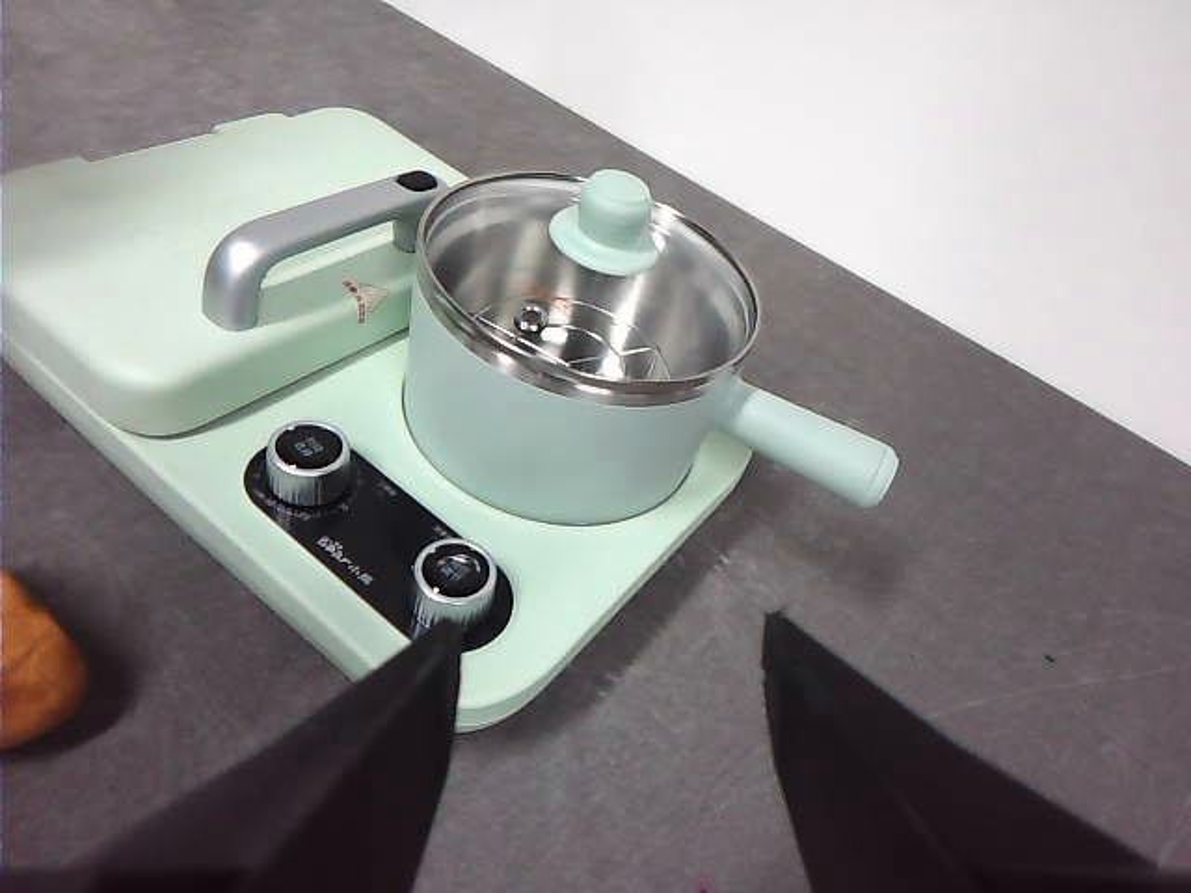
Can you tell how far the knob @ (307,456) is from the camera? 13.8 inches
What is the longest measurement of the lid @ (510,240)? 6.1 inches
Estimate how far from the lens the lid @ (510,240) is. 16.6 inches
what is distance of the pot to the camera 13.3 inches
